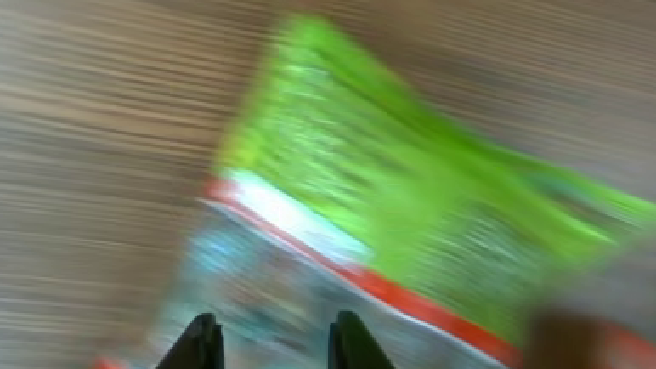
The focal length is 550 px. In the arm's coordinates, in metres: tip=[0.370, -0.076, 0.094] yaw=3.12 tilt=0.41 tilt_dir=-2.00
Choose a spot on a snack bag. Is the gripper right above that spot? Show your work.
Snack bag: pixel (378, 216)
Going straight down, the gripper lands at: (227, 216)
Gap right in the image ≈ 0.057 m
Gap up in the image ≈ -0.001 m
Image right, in the arm's axes = (cos(yaw), sin(yaw)) = (cos(3.12), sin(3.12)) = (-1.000, 0.022)
Image up, in the arm's axes = (-sin(yaw), cos(yaw)) = (-0.022, -1.000)
Move = gap right × image right + gap up × image up = 0.057 × (-1.000, 0.022) + (-0.001) × (-0.022, -1.000) = (-0.057, 0.002) m
Target = tip + move = (0.370, -0.076) + (-0.057, 0.002) = (0.313, -0.074) m
Length of the move = √((-0.057)² + 0.002²) = 0.057 m
Lined up (within 0.02 m)? 0.057 ≥ 0.02, so no
